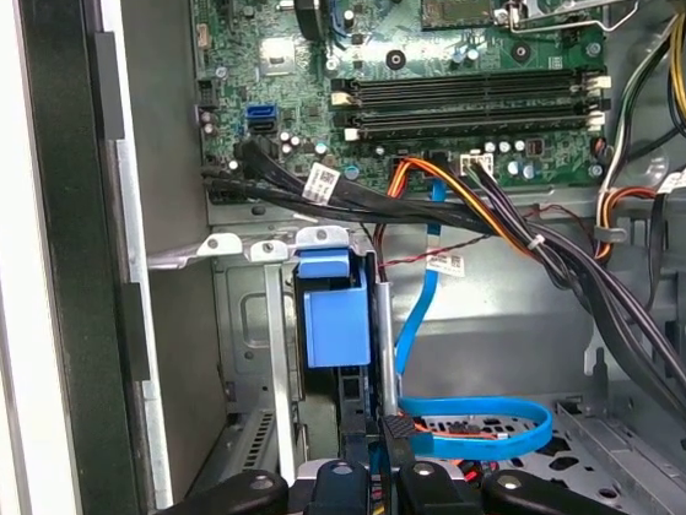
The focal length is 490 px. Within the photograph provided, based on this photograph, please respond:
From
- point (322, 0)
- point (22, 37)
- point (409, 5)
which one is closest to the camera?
point (22, 37)

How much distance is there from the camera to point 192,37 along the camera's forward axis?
28.9cm

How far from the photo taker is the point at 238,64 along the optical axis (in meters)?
0.29

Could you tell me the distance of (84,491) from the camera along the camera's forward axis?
155 millimetres

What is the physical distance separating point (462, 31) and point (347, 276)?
202 millimetres

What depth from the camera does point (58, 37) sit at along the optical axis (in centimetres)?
13.9

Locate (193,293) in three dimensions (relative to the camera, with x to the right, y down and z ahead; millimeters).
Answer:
(-83, 20, 271)

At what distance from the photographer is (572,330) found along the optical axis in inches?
12.87

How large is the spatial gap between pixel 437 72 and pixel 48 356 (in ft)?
0.82

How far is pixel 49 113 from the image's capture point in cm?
14.2

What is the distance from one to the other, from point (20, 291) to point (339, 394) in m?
0.11

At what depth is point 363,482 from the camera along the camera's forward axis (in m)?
0.10

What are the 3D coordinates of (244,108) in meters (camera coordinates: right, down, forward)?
(-0.059, -0.090, 0.293)

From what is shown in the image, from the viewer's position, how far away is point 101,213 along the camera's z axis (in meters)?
0.14

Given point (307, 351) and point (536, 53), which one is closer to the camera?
point (307, 351)

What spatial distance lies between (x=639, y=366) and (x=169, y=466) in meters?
0.19

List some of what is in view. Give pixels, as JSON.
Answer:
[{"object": "blue cable", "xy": [484, 448]}]

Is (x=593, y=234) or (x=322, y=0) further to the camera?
(x=593, y=234)
